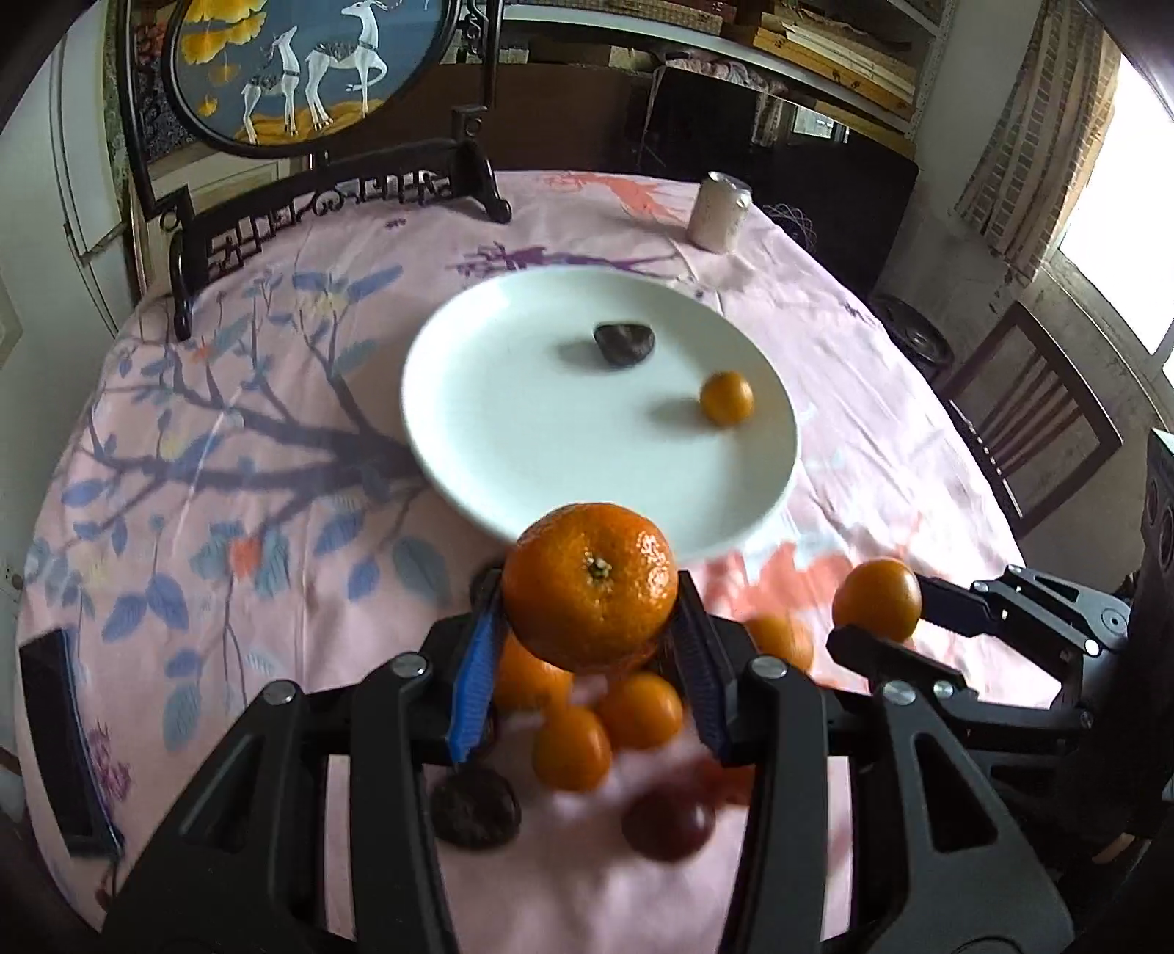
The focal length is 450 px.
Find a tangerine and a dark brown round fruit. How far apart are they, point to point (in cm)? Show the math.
Tangerine: at (588, 581), depth ≈ 9.8 cm
Dark brown round fruit: at (670, 820), depth ≈ 13.8 cm
Offset across the image ≈ 12.1 cm
Depth offset = 13.8 - 9.8 = 4.0 cm
Distance = √(offset across the image² + depth offset²) = √(12.1² + 4.0²) = 12.7 cm
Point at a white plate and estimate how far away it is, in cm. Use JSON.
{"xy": [519, 422], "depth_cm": 27.7}
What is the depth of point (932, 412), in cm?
36.2
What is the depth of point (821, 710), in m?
0.061
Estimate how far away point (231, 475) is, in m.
0.226
